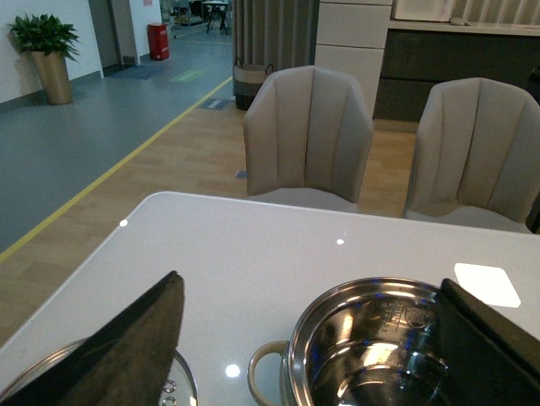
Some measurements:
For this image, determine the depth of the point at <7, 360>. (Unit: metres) 0.487
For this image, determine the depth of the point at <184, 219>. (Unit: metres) 0.796
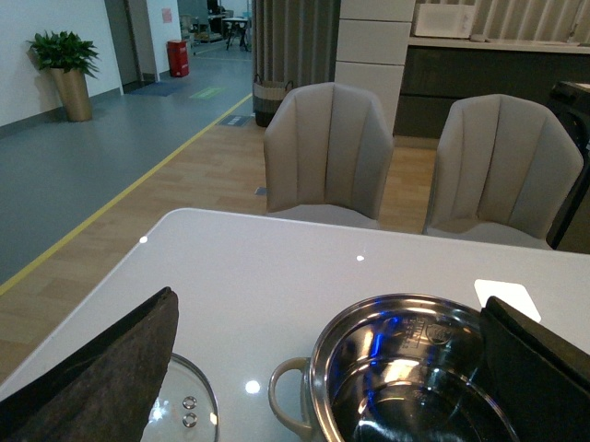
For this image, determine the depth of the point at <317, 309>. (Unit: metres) 0.607
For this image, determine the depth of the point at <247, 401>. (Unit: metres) 0.459
